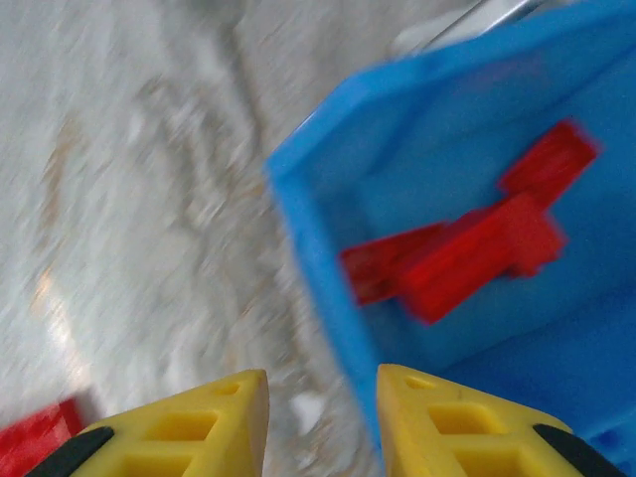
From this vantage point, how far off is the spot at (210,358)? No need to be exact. I'd estimate 22 centimetres.
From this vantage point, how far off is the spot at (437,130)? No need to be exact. I'd estimate 21 centimetres.
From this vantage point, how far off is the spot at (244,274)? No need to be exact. I'd estimate 23 centimetres.
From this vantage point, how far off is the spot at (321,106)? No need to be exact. I'd estimate 15 centimetres.
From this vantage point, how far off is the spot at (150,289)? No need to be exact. I'd estimate 23 centimetres.
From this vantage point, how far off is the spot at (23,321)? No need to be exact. I'd estimate 22 centimetres.
